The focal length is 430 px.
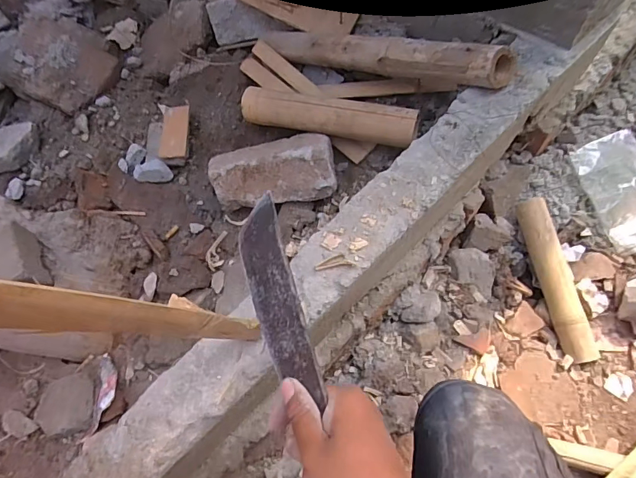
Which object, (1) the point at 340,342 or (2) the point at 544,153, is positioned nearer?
(1) the point at 340,342

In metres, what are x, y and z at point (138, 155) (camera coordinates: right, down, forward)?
(-0.297, -0.137, 0.715)

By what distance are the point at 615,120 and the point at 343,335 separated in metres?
0.737

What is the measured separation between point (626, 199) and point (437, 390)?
589 millimetres

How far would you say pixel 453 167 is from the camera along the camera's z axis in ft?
1.733

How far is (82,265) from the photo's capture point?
2.213 ft

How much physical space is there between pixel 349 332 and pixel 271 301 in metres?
0.290

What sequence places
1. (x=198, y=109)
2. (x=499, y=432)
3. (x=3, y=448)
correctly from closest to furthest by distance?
(x=499, y=432)
(x=3, y=448)
(x=198, y=109)

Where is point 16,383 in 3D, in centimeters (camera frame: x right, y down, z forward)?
(-44.6, 21.3, 64.1)

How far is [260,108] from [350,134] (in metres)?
0.155

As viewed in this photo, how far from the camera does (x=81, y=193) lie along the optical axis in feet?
2.378

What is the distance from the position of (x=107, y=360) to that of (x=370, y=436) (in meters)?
0.471

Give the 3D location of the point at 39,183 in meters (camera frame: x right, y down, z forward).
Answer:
(-0.472, -0.094, 0.734)

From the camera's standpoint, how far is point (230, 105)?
753mm

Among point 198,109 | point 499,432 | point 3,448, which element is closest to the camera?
point 499,432

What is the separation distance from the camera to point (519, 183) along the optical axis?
793 millimetres

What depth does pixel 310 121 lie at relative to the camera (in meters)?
0.660

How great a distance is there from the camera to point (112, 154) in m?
0.752

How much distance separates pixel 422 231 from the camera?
2.181 feet

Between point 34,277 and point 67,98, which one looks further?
point 67,98

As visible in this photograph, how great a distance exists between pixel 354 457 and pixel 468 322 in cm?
50.5

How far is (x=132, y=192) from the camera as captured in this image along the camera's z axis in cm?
71.7
